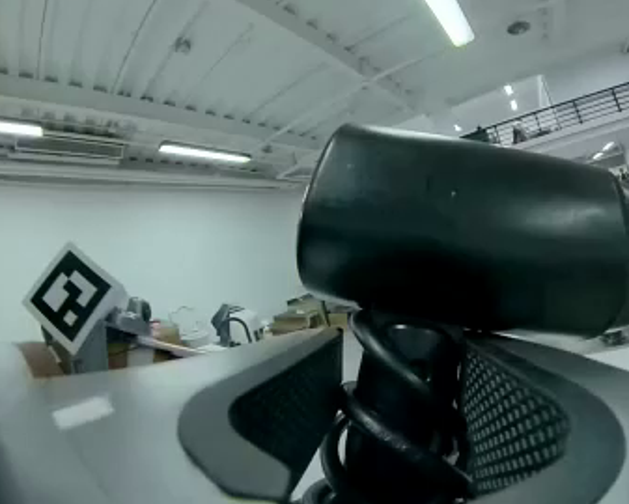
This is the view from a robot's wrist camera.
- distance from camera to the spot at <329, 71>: 2514 mm
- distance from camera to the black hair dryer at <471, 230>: 79 mm
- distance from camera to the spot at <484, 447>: 82 mm
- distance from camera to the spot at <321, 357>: 104 mm
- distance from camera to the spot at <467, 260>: 81 mm
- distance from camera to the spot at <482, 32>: 1820 mm
